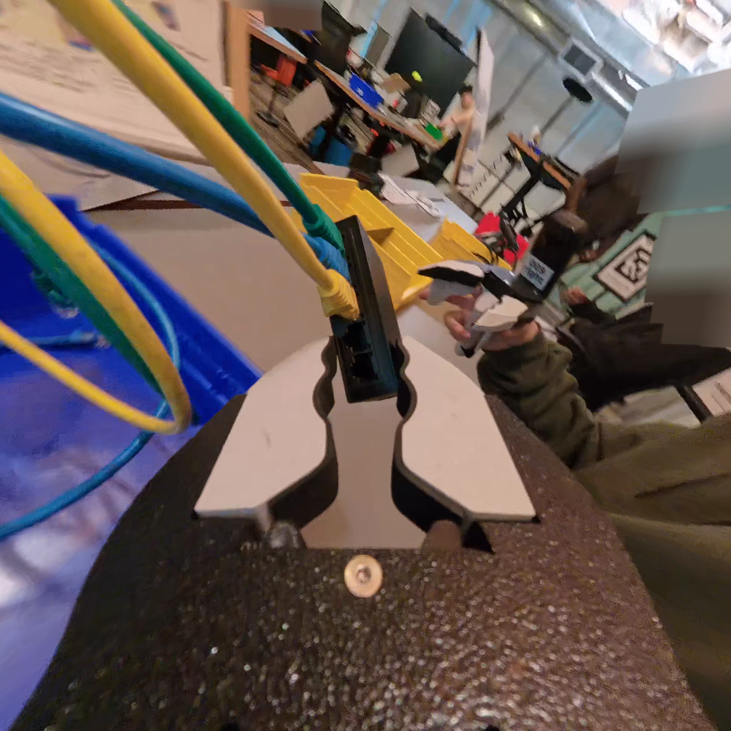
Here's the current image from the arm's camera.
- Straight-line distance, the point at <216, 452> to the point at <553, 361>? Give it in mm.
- About 464 mm.
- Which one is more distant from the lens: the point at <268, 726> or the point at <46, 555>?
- The point at <46, 555>.
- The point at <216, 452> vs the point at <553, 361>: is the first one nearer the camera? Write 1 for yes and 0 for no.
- 1
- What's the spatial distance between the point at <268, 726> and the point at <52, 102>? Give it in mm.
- About 481 mm.
